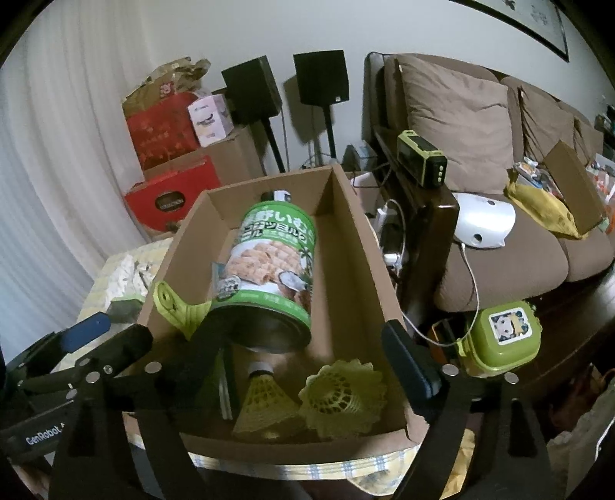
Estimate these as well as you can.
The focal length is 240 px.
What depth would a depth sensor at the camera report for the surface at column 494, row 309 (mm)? 499
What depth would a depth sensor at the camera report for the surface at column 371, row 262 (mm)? 198
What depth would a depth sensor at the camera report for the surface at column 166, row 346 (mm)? 208
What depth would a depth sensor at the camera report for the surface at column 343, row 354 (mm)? 229
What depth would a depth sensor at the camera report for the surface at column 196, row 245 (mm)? 316
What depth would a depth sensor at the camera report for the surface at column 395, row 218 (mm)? 562
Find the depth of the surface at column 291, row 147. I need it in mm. 1052
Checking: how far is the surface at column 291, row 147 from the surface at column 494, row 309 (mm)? 1062
